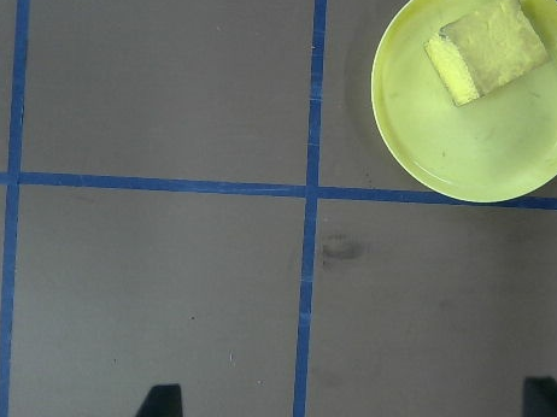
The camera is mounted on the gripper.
> Please state which is smaller in reality, the rough yellow cube near [492, 46] or the round yellow plate near [492, 148].
The rough yellow cube.
> is the round yellow plate near [492, 148] down or up from the rough yellow cube near [492, 46] in the frame
Down.
> Picture the camera frozen in place: which way must the rough yellow cube near [492, 46] move to reach the horizontal centre of the image?
Left.
> Give the horizontal direction the round yellow plate near [492, 148] has to move in to be centred in the image.
Left.
